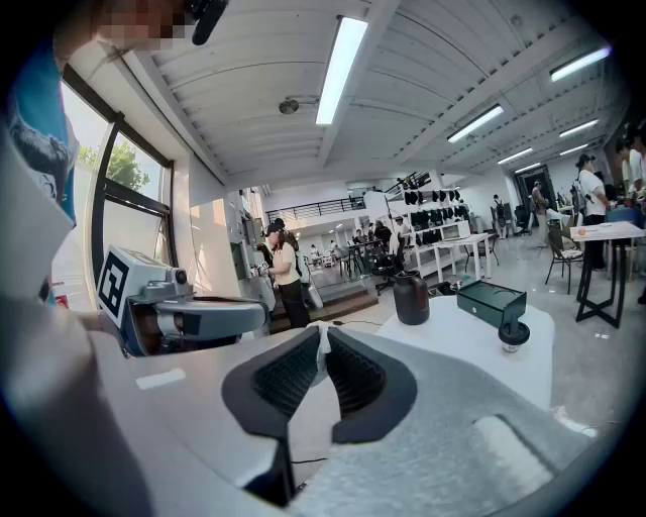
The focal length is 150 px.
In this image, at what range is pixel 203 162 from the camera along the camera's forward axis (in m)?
1.710

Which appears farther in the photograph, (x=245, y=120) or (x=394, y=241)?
(x=394, y=241)

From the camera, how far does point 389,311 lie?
202.0 cm

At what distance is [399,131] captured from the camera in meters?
2.198

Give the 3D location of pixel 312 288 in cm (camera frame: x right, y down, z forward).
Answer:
(-14.7, 45.6, 195.7)

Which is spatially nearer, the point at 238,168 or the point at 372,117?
the point at 372,117

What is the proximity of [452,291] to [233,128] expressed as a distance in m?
3.631

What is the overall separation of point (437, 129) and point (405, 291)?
325.0cm

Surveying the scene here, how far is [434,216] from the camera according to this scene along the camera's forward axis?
276.2cm

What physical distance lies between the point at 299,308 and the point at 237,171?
2.715 m

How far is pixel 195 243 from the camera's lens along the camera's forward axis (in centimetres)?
135.9

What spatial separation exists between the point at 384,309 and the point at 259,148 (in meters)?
3.189

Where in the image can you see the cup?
(514,336)

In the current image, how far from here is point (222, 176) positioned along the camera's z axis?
7.268 ft

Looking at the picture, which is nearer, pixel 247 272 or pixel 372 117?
pixel 247 272

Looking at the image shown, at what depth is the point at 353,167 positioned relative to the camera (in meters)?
3.050

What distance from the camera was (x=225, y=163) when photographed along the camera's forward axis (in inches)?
83.76

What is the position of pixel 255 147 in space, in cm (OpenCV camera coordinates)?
(-107.7, -167.8, 202.8)
